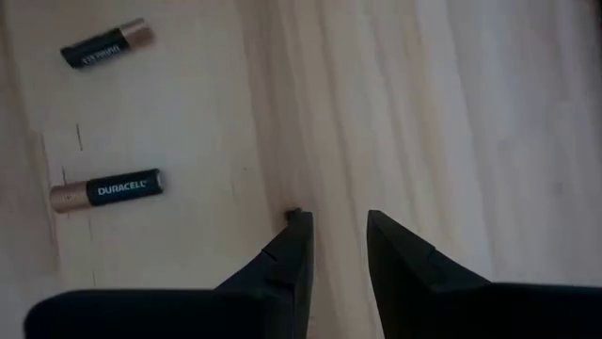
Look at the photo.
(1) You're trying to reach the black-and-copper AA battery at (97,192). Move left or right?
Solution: Pretty sure it's left.
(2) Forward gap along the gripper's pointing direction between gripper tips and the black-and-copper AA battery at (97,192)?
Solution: The black-and-copper AA battery at (97,192) is 1.5 inches ahead.
